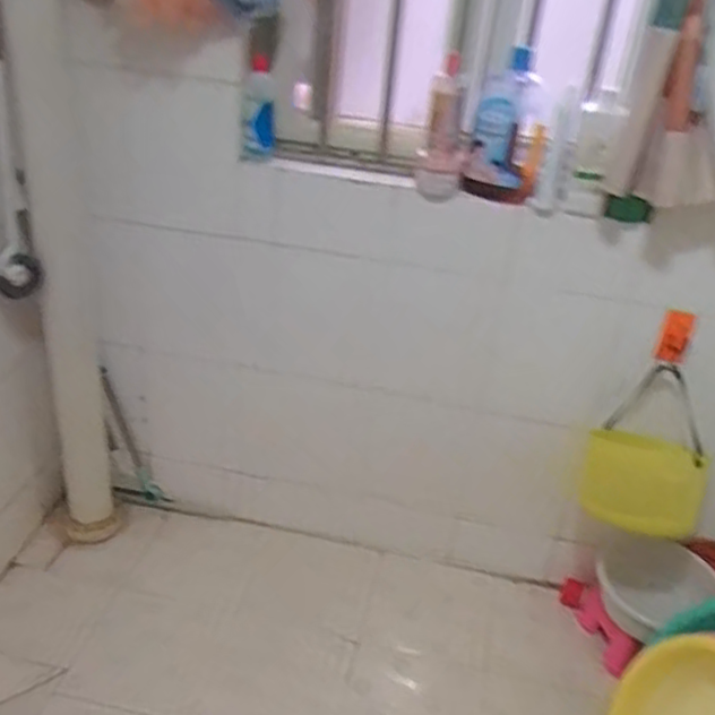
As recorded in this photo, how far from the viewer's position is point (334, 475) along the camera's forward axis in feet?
6.47

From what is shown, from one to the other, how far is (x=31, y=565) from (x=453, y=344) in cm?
119.3

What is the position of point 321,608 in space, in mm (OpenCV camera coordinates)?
(-83, 585, 1772)

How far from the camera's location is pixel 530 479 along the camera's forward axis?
1891mm

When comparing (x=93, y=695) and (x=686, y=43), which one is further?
(x=93, y=695)

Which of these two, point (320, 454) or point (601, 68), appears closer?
point (601, 68)

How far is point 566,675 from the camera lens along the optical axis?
1726mm

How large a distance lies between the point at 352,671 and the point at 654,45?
137.2 cm

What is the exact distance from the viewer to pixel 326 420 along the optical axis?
189.6 centimetres

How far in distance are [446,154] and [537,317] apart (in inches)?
16.96

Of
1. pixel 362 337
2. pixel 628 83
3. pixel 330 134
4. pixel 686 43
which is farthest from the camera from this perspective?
pixel 362 337

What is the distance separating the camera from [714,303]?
1.52 m

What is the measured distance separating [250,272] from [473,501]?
813 millimetres

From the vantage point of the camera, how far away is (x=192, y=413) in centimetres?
191.4

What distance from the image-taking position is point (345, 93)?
59.93 inches

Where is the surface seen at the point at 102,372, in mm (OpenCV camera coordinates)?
(-603, 36, 1796)

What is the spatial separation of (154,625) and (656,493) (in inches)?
46.09

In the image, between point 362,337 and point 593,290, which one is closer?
point 593,290

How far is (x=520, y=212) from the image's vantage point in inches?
60.01

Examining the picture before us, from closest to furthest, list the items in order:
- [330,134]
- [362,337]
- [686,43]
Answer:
1. [686,43]
2. [330,134]
3. [362,337]

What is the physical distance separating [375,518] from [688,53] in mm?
1299

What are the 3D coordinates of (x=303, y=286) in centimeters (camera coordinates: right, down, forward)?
(-12.2, -16.0, 172.1)

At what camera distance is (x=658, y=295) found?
61.51 inches
